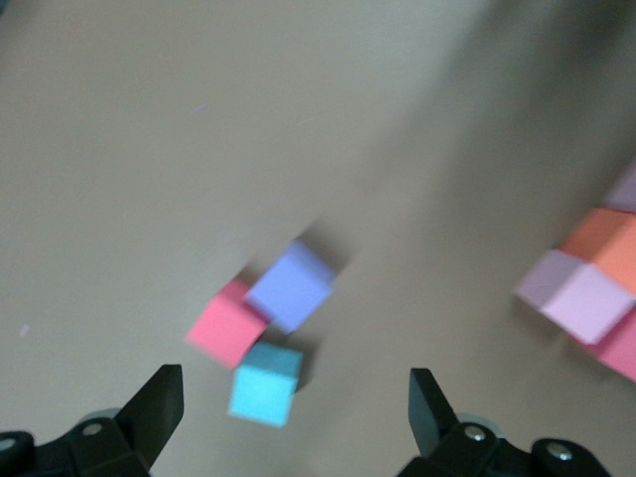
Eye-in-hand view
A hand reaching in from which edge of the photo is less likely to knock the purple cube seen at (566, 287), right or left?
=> Left.
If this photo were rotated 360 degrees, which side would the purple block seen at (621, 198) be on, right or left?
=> Right.
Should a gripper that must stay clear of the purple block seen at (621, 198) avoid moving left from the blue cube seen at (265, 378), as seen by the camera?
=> No.
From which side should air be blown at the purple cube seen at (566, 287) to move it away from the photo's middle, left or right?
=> Left.
